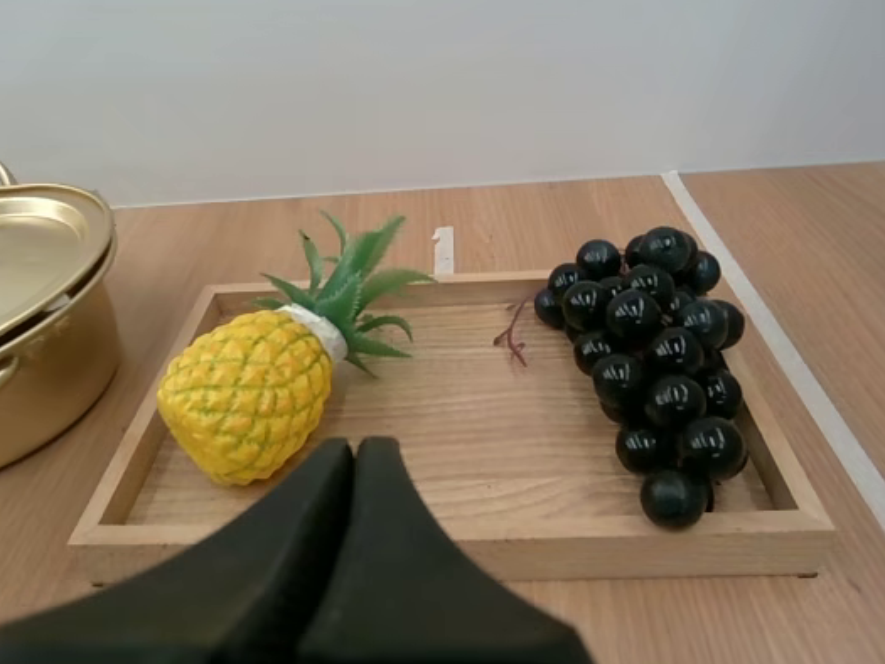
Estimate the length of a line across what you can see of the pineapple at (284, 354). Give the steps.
Physical size ≈ 11.2 cm
Endpoints: (182, 445), (378, 272)
Size in pixels = √((378 - 182)² + (445 - 272)²) = 261 px
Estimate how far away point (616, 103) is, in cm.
44.7
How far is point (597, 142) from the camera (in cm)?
46.3
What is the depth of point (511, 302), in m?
0.347
